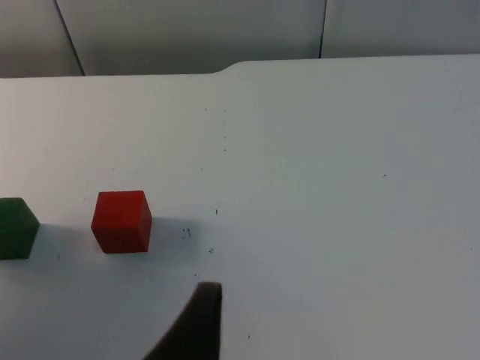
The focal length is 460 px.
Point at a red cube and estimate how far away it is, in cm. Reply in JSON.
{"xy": [121, 220], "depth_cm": 48.1}
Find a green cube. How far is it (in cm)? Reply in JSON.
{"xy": [16, 228], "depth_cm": 49.1}
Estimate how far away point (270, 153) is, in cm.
59.9
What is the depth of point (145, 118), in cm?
65.7
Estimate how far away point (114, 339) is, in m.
0.45
